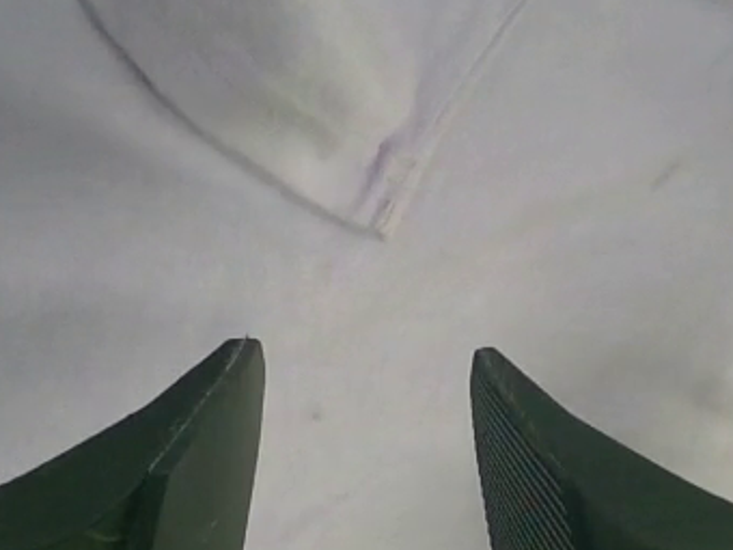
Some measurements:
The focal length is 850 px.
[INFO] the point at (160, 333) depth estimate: 20 cm
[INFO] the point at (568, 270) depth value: 26 cm
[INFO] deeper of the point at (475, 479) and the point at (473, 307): the point at (475, 479)
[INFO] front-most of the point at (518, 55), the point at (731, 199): the point at (518, 55)
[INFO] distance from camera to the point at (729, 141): 27 cm
